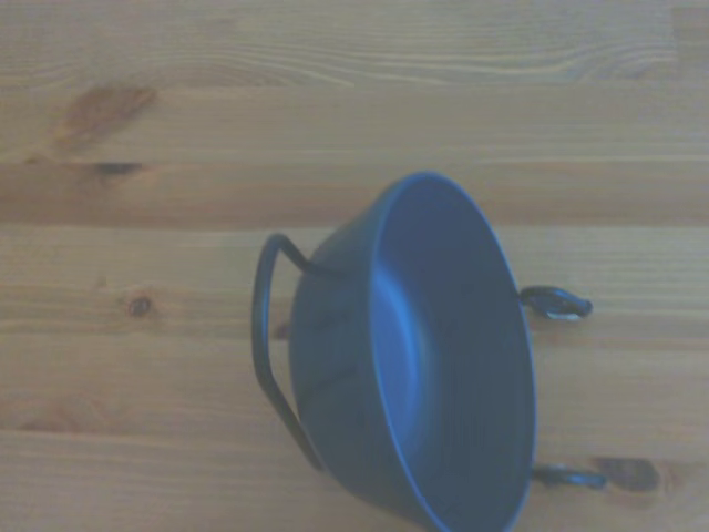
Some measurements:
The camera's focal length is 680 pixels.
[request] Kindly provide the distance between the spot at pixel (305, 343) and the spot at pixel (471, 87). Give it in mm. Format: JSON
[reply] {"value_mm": 201}
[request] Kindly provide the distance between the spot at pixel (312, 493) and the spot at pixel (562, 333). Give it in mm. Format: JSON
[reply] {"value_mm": 135}
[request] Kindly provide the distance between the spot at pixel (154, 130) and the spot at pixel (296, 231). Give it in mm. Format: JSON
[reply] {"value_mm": 102}
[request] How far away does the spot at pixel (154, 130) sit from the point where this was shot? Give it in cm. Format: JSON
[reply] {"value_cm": 37.6}
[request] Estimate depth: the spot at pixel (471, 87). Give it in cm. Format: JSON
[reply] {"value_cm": 36.6}
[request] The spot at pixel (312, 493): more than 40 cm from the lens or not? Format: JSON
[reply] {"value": false}
